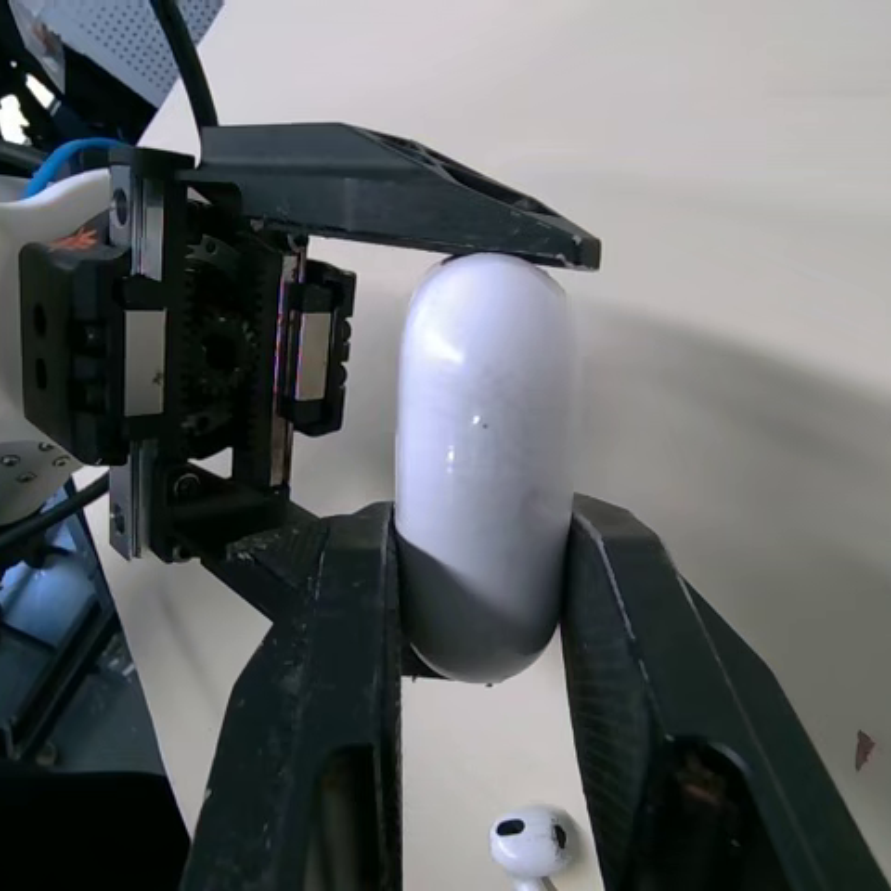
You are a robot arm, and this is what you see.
Of the earbud and the case, nearest the camera position is the case.
A gripper closing on the case needs an opening of about 0.020 meters.
The segment joining the case and the earbud has a length of 0.122 meters.
The estimate for the length of the case is 0.050 meters.
